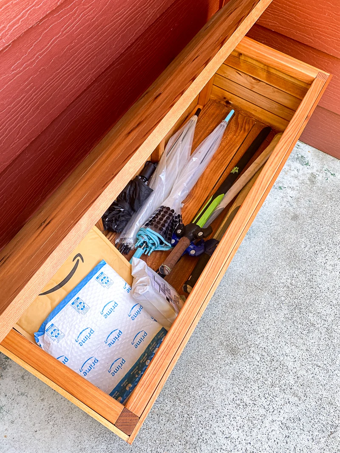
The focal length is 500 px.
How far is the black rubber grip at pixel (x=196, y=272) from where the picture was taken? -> approximately 62.6 in
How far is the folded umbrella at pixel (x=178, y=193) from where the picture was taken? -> approximately 68.7 in
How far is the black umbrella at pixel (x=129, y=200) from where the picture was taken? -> approximately 65.7 in
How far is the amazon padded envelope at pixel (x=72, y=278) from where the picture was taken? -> approximately 56.7 in
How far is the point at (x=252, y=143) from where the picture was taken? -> approximately 74.5 in
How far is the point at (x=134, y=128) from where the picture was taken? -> approximately 51.5 in
